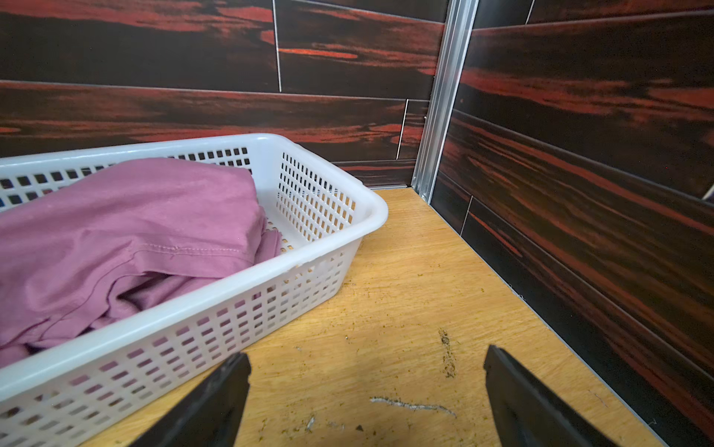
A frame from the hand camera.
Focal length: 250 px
Q1. What's the fingertip-to-target distance if the target is the white basket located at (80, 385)? Use millimeters.
A1. 153 mm

